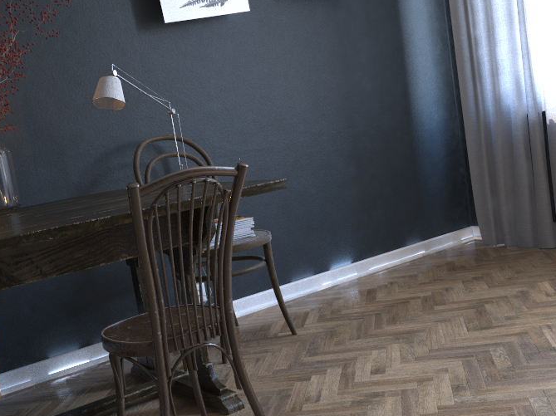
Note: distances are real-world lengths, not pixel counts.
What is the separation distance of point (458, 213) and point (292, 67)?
149 centimetres

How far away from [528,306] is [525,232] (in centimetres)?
117

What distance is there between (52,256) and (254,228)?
1685 millimetres

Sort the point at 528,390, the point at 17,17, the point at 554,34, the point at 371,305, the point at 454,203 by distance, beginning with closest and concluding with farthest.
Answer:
the point at 528,390
the point at 17,17
the point at 371,305
the point at 554,34
the point at 454,203

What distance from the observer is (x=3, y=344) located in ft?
9.70

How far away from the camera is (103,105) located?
2.70m

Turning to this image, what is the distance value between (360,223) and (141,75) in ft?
4.83

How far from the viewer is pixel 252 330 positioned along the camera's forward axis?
10.8ft

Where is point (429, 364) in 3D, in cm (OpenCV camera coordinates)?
(52, 54, 252)

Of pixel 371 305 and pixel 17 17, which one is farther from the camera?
pixel 371 305

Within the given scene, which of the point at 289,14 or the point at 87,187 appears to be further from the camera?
the point at 289,14

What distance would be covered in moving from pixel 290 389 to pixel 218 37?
1.81m

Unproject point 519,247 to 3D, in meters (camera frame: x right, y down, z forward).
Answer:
(1.37, 0.22, 4.16)

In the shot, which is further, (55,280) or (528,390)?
(55,280)

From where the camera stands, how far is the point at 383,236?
165 inches

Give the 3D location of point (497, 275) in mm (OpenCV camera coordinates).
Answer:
(1076, 330, 3596)

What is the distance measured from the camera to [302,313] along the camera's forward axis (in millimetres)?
3451

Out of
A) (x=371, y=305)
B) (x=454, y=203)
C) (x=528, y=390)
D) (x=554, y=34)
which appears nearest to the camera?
(x=528, y=390)

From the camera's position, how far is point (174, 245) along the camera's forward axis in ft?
7.50

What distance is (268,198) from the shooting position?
372cm

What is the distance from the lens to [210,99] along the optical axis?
11.5 ft

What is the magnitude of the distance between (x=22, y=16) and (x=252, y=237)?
1.29 m

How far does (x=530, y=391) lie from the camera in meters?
2.16
